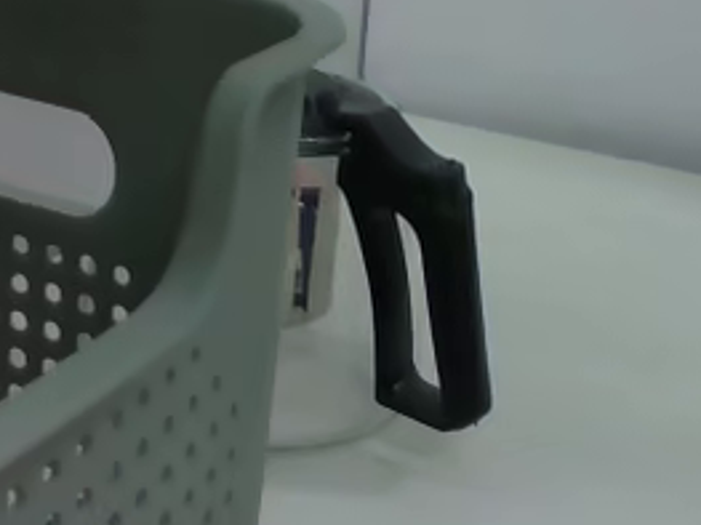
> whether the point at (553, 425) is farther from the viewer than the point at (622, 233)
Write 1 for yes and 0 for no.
0
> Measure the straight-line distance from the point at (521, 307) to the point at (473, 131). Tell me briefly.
Around 25.4 cm.
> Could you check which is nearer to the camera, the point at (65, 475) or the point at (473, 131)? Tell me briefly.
The point at (65, 475), by the look of it.
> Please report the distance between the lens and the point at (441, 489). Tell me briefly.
Depth: 55.0 cm.
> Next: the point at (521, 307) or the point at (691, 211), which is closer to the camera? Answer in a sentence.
The point at (521, 307) is nearer the lens.
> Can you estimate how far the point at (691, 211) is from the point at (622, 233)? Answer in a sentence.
It's about 6.0 cm.
